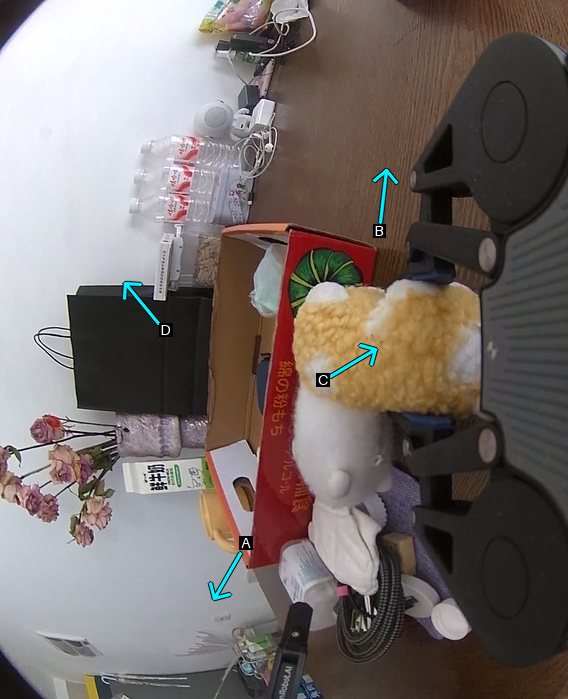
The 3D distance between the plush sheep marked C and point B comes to 17.7 cm.
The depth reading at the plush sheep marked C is 10.9 cm.
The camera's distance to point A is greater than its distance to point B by 87.8 cm.
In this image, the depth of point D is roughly 59.7 cm.
